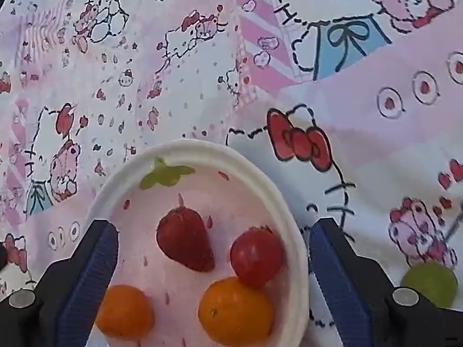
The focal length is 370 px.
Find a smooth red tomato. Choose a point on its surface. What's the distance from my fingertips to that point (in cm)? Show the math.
Where the fingertips would meet: pixel (216, 233), depth ≈ 12.9 cm
Smooth red tomato: pixel (256, 256), depth ≈ 18.9 cm
Forward = object depth − fingertip depth = 18.9 − 12.9 = 6.0 cm
Right of the fingertips ≈ 2.2 cm
Down from the fingertips ≈ 3.0 cm
Straight-line distance = √(forward² + right² + down²) = √(6.0² + 2.2² + 3.0²) = 7.1 cm
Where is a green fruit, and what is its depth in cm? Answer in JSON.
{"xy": [431, 280], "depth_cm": 13.5}
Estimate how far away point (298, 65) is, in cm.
22.3
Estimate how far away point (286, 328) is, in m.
0.176
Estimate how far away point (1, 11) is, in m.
0.498
